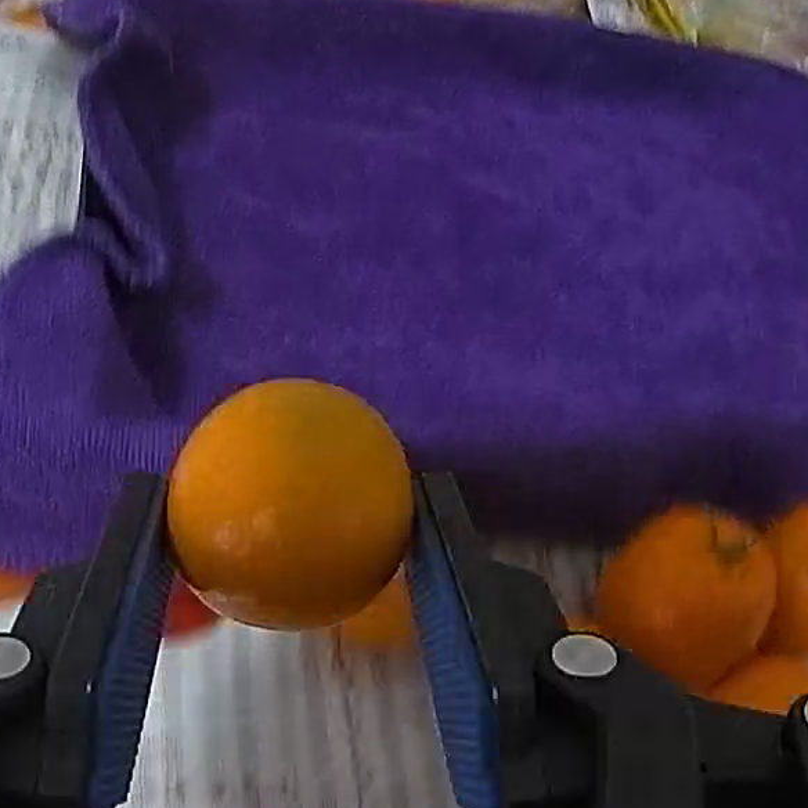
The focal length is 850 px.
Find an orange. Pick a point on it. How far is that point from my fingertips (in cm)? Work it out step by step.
Where the fingertips would meet: at (285, 503), depth ≈ 13.1 cm
Orange: at (291, 501), depth ≈ 10.0 cm
Forward = object depth − fingertip depth = 10.0 − 13.1 = -3.1 cm
Right of the fingertips ≈ 0.1 cm
Down from the fingertips ≈ -0.8 cm
Straight-line distance = √(forward² + right² + down²) = √((-3.1)² + 0.1² + (-0.8)²) = 3.2 cm
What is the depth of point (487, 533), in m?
0.197
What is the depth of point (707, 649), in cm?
16.0
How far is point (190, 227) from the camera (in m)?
0.260
